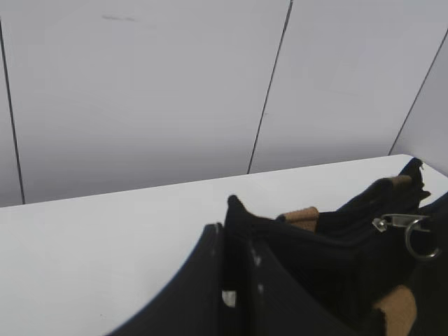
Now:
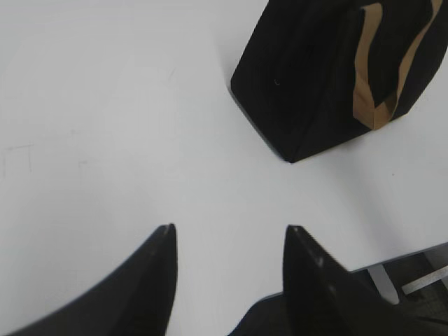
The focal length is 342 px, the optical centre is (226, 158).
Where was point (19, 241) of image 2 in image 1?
out of view
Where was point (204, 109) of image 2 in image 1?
out of view
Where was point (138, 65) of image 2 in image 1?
out of view
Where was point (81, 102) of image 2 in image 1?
out of view
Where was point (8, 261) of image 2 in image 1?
out of view
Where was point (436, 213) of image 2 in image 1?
out of view
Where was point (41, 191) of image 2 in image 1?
out of view
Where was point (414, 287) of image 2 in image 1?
out of view
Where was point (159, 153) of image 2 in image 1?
out of view
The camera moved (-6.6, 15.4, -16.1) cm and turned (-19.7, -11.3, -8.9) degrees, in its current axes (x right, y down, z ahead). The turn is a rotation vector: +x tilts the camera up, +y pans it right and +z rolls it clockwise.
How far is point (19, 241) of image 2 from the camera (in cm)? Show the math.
In image 1: out of view, so can't triangulate
Estimated depth ≈ 31.0 cm
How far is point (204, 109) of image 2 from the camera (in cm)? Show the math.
In image 1: out of view, so can't triangulate
Estimated depth ≈ 45.3 cm
